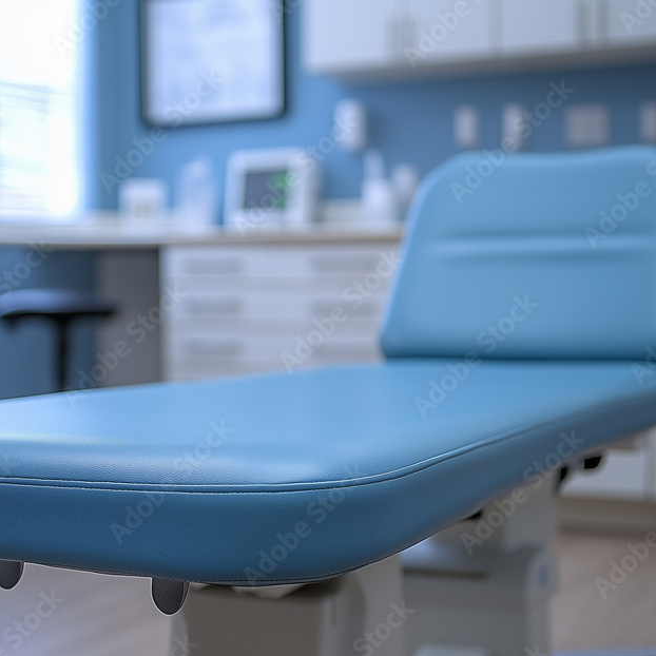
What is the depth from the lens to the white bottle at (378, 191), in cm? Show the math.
Edges: (377, 149), (377, 224)
True span parallel to the image plane ≈ 27.7 cm
Apparent span = 224 - 149 = 75 px
Focal length ≈ 1070 px
Depth = focal length × true span / apparent span = 1070 × 27.7 / 75 = 395.2 cm
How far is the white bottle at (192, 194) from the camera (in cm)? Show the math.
Edges: (199, 156), (198, 231)
True span parallel to the image plane ≈ 30.5 cm
Apparent span = √((199 - 198)² + (231 - 156)²) = 75 px
Depth = focal length × true span / apparent span = 1070 × 30.5 / 75 = 435.1 cm
